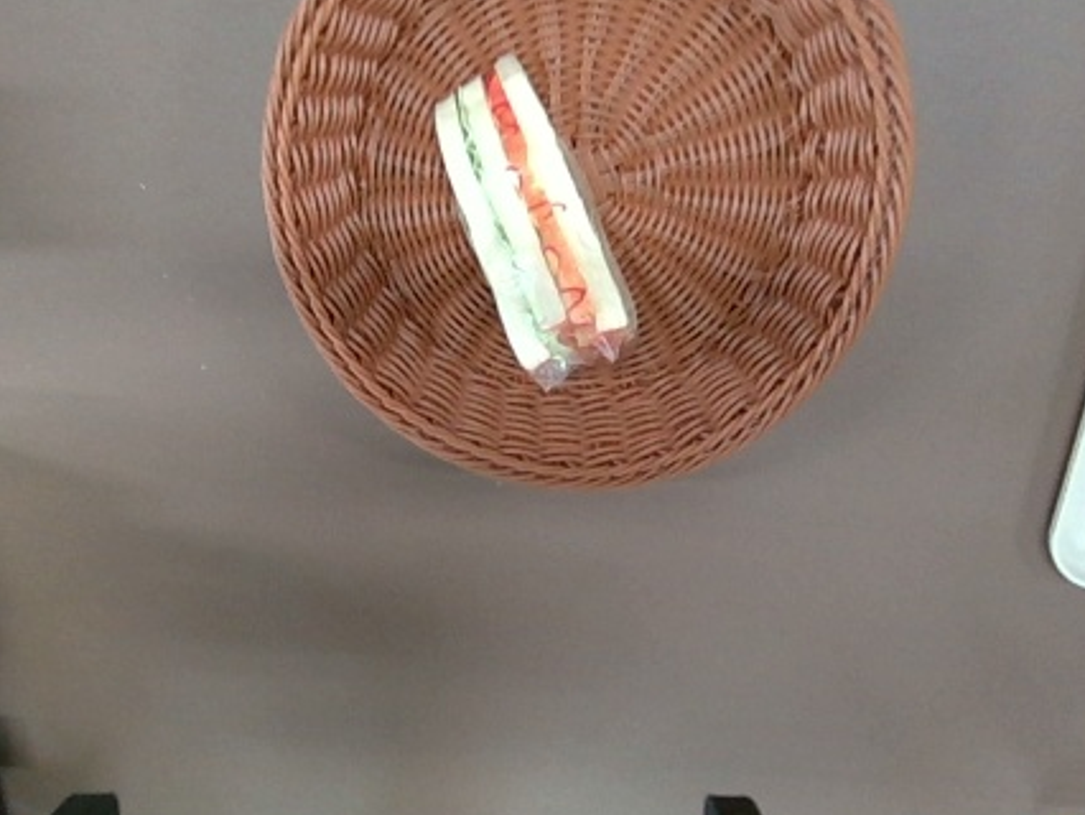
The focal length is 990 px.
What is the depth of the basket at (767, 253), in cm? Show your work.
Actual size ≈ 29.2 cm
Edges: (263, 178), (907, 178)
Size in the image = 907 − 263 = 644 px
Distance = focal length × actual size / size in the image = 990 × 29.2 / 644 = 44.9 cm
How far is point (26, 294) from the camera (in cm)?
54.6
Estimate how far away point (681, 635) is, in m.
0.597
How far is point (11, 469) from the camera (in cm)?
59.1
